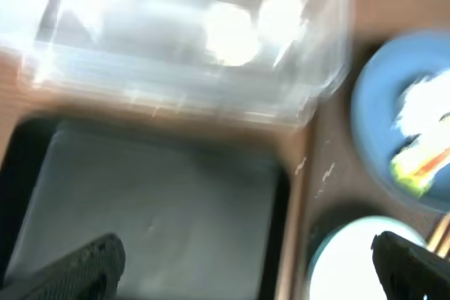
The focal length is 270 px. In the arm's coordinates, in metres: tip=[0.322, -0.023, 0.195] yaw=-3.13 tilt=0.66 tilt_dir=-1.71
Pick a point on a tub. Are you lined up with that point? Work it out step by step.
Tub: at (169, 58)
Where the gripper would land if lowered vertically: (222, 218)
Error right in the image ≈ -0.069 m
Error up in the image ≈ 0.183 m
Image right, in the arm's axes = (cos(yaw), sin(yaw)) = (cos(-3.13), sin(-3.13)) = (-1.000, -0.012)
Image up, in the arm's axes = (-sin(yaw), cos(yaw)) = (0.012, -1.000)
Move = error right × image right + error up × image up = -0.069 × (-1.000, -0.012) + 0.183 × (0.012, -1.000) = (0.071, -0.182) m
Target = tip + move = (0.322, -0.023) + (0.071, -0.182) = (0.393, -0.205) m
Length of the move = √(0.071² + (-0.182)²) = 0.195 m
Lined up (within 0.02 m)? 0.195 ≥ 0.02, so no
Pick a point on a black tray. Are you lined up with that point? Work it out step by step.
Black tray: at (144, 208)
Where the gripper would land if lowered vertically: (222, 218)
Error right in the image ≈ -0.084 m
Error up in the image ≈ 0.010 m
Image right, in the arm's axes = (cos(yaw), sin(yaw)) = (cos(-3.13), sin(-3.13)) = (-1.000, -0.012)
Image up, in the arm's axes = (-sin(yaw), cos(yaw)) = (0.012, -1.000)
Move = error right × image right + error up × image up = -0.084 × (-1.000, -0.012) + 0.010 × (0.012, -1.000) = (0.084, -0.009) m
Target = tip + move = (0.322, -0.023) + (0.084, -0.009) = (0.406, -0.032) m
Length of the move = √(0.084² + (-0.009)²) = 0.084 m
Lined up (within 0.02 m)? 0.084 ≥ 0.02, so no
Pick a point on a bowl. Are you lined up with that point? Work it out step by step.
Bowl: at (354, 259)
Where the gripper would land if lowered vertically: (222, 218)
Error right in the image ≈ 0.139 m
Error up in the image ≈ -0.041 m
Image right, in the arm's axes = (cos(yaw), sin(yaw)) = (cos(-3.13), sin(-3.13)) = (-1.000, -0.012)
Image up, in the arm's axes = (-sin(yaw), cos(yaw)) = (0.012, -1.000)
Move = error right × image right + error up × image up = 0.139 × (-1.000, -0.012) + (-0.041) × (0.012, -1.000) = (-0.139, 0.039) m
Target = tip + move = (0.322, -0.023) + (-0.139, 0.039) = (0.183, 0.016) m
Length of the move = √((-0.139)² + 0.039²) = 0.144 m
Lined up (within 0.02 m)? 0.144 ≥ 0.02, so no
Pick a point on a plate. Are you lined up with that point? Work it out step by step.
Plate: at (381, 107)
Where the gripper would land if lowered vertically: (222, 218)
Error right in the image ≈ 0.190 m
Error up in the image ≈ 0.134 m
Image right, in the arm's axes = (cos(yaw), sin(yaw)) = (cos(-3.13), sin(-3.13)) = (-1.000, -0.012)
Image up, in the arm's axes = (-sin(yaw), cos(yaw)) = (0.012, -1.000)
Move = error right × image right + error up × image up = 0.190 × (-1.000, -0.012) + 0.134 × (0.012, -1.000) = (-0.188, -0.136) m
Target = tip + move = (0.322, -0.023) + (-0.188, -0.136) = (0.134, -0.159) m
Length of the move = √((-0.188)² + (-0.136)²) = 0.232 m
Lined up (within 0.02 m)? 0.232 ≥ 0.02, so no
